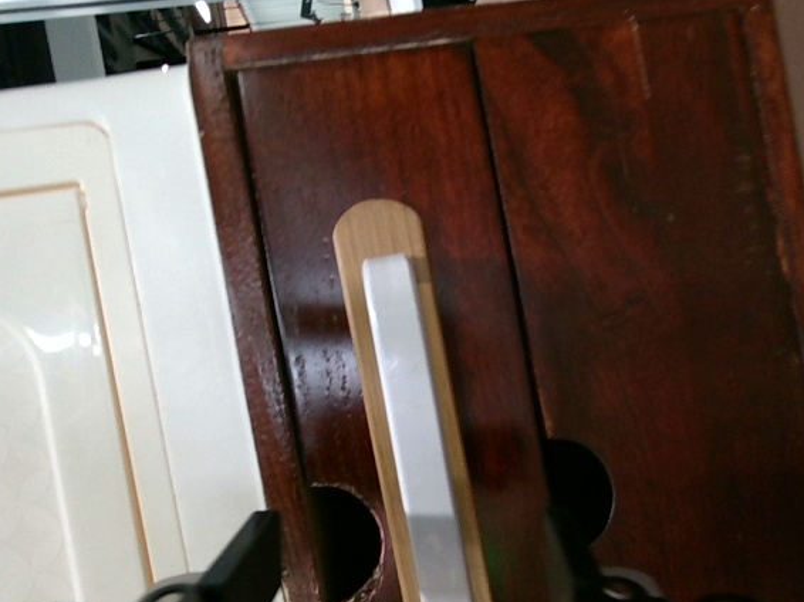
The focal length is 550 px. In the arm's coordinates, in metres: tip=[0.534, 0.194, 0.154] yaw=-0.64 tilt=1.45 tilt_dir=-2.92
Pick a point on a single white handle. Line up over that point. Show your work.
Single white handle: pixel (422, 501)
Spot straight below the gripper: (462, 487)
Offset right in the image ~ 0.004 m
Offset up in the image ~ 0.011 m (as if seen from straight overhead; perspective puts the point's pixel below the landing spot)
Image right, in the arm's axes = (cos(yaw), sin(yaw)) = (cos(-0.64), sin(-0.64)) = (0.802, -0.597)
Image up, in the arm's axes = (-sin(yaw), cos(yaw)) = (0.597, 0.802)
Move = offset right * image right + offset up * image up = 0.004 * (0.802, -0.597) + 0.011 * (0.597, 0.802) = (0.010, 0.006) m
Target = tip + move = (0.534, 0.194) + (0.010, 0.006) = (0.544, 0.200) m
Length of the move = sqrt(0.010**2 + 0.006**2) = 0.012 m
Already lined up (within 0.02 m)? 0.012 < 0.02, so yes
